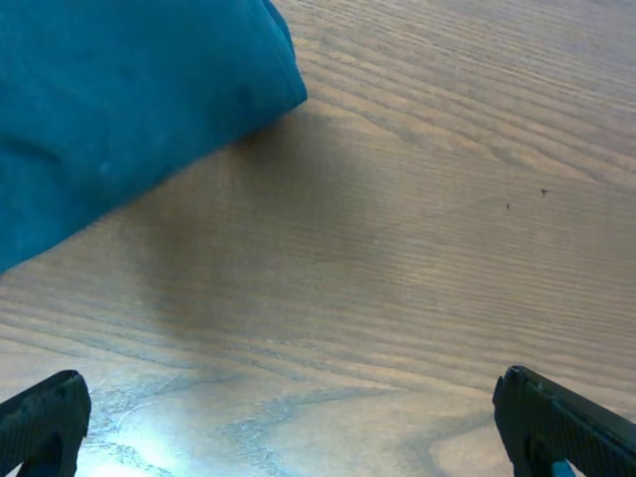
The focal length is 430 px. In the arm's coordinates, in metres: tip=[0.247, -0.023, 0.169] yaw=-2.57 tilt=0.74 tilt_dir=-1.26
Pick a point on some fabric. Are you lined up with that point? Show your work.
Fabric: pixel (47, 101)
Going straight down, the gripper lands at: (224, 363)
Error right in the image ≈ -0.096 m
Error up in the image ≈ 0.123 m
Image right, in the arm's axes = (cos(yaw), sin(yaw)) = (cos(-2.57), sin(-2.57)) = (-0.841, -0.541)
Image up, in the arm's axes = (-sin(yaw), cos(yaw)) = (0.541, -0.841)
Move = error right × image right + error up × image up = -0.096 × (-0.841, -0.541) + 0.123 × (0.541, -0.841) = (0.147, -0.052) m
Target = tip + move = (0.247, -0.023) + (0.147, -0.052) = (0.394, -0.075) m
Length of the move = √(0.147² + (-0.052)²) = 0.156 m
Lined up (within 0.02 m)? 0.156 ≥ 0.02, so no
